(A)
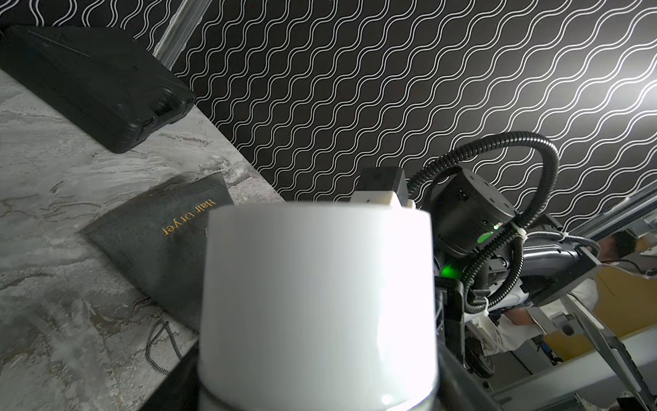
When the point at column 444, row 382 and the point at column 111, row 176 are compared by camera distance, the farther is the point at column 111, row 176.
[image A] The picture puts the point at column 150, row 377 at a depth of 3 inches.
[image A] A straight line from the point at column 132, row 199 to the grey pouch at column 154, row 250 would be 4 inches long.
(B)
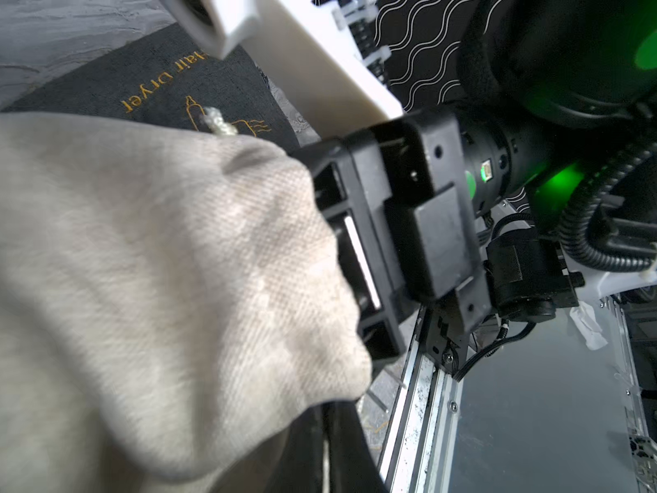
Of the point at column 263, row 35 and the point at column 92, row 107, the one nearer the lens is the point at column 263, row 35.
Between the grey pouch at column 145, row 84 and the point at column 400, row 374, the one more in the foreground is the grey pouch at column 145, row 84.
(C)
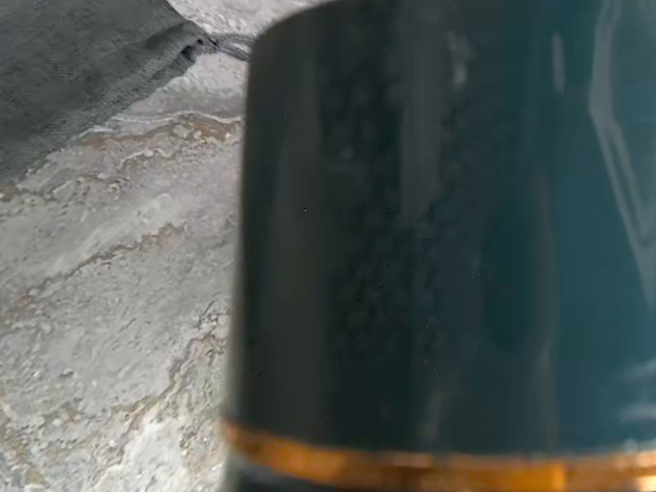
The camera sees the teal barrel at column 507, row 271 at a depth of 2 inches.
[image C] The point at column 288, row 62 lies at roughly 3 inches from the camera.
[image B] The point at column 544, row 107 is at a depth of 4 inches.
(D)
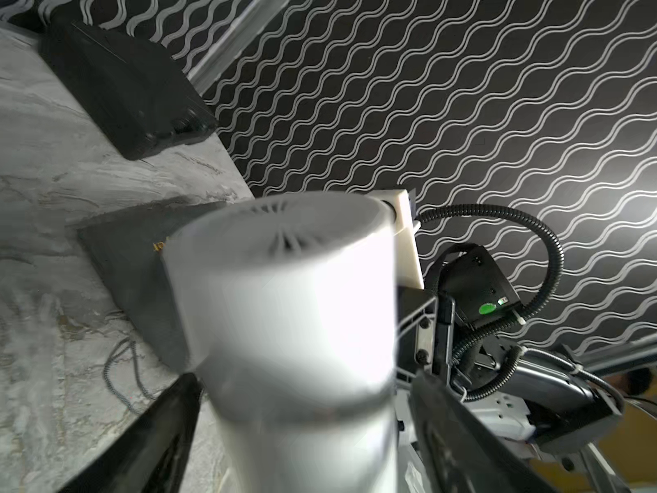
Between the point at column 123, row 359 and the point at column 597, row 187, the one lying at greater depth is the point at column 597, row 187.
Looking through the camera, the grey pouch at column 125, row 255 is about 12 inches away.
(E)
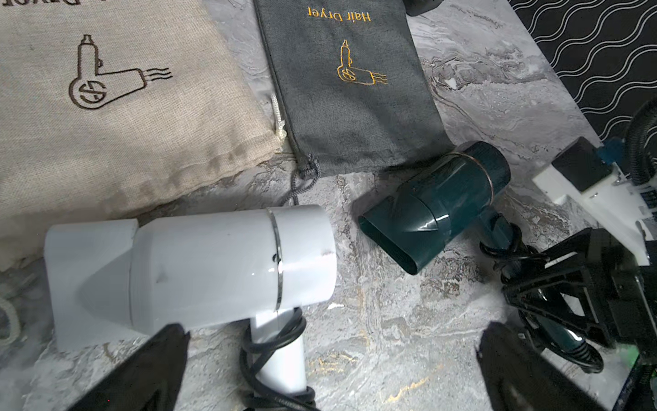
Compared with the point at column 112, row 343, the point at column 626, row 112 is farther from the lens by 12 inches.
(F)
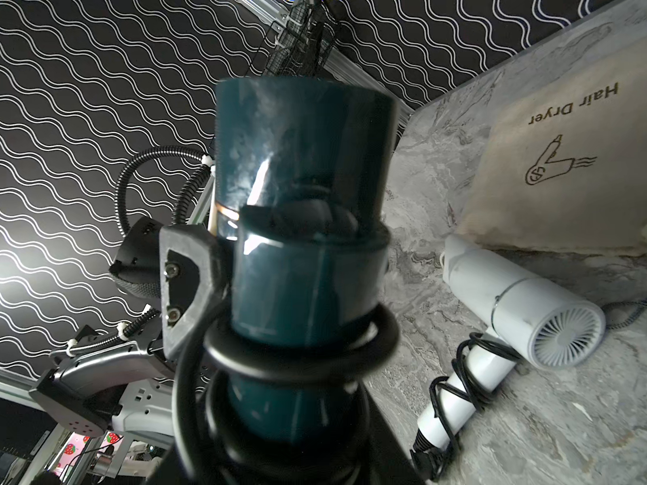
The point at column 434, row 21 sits 22 inches from the camera.
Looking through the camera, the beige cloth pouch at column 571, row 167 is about 14 inches away.
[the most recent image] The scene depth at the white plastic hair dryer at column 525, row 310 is 10 inches.
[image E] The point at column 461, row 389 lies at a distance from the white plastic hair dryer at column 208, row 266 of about 10 inches.
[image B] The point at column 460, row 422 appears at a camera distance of 13 inches.
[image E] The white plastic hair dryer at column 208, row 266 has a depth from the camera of 7 inches.
